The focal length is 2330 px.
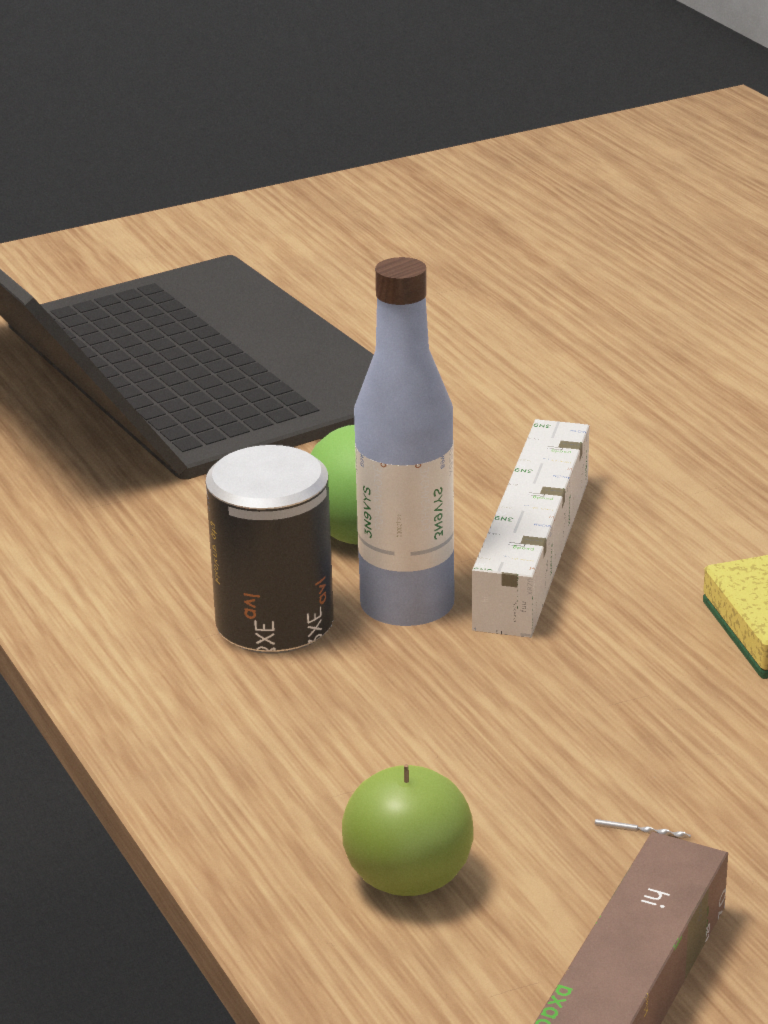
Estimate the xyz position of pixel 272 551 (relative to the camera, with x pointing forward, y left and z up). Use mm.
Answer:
(1394, 67, -24)

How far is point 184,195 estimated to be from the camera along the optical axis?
14.520ft

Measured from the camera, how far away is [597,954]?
3.722 ft

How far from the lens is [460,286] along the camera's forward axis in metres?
1.891

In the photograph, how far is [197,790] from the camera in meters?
1.318

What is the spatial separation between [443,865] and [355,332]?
2.290ft

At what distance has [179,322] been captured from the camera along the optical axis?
5.961 ft

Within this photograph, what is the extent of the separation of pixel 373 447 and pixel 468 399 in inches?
12.95

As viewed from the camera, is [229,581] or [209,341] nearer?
[229,581]

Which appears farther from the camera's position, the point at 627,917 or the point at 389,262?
the point at 389,262

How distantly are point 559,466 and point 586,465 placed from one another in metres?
0.062

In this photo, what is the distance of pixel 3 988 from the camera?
252.2 centimetres

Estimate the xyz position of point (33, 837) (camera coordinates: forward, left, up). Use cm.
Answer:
(274.7, 41.2, -38.3)

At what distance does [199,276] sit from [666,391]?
407mm

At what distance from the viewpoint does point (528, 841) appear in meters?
1.272

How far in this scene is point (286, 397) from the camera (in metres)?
1.702

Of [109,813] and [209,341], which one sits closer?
[109,813]
